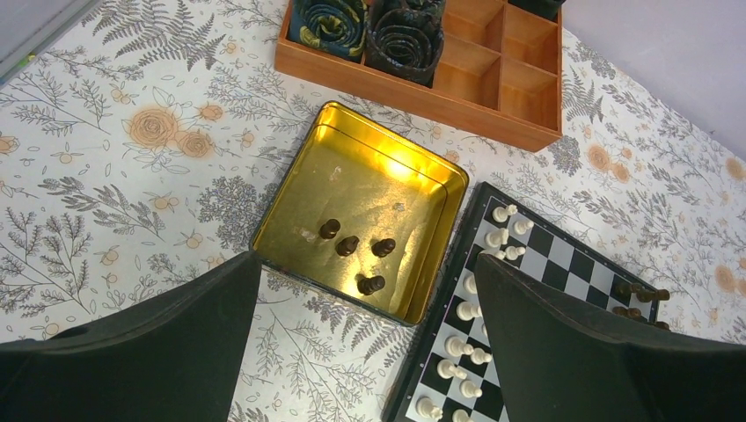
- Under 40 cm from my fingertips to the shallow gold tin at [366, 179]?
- Yes.
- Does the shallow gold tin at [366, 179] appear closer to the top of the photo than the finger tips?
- Yes.
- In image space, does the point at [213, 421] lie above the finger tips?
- No.
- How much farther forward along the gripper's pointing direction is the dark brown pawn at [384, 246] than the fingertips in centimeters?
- 13.2 cm.
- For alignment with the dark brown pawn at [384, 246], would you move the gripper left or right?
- Right.
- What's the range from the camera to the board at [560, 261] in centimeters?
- 44.9 cm.
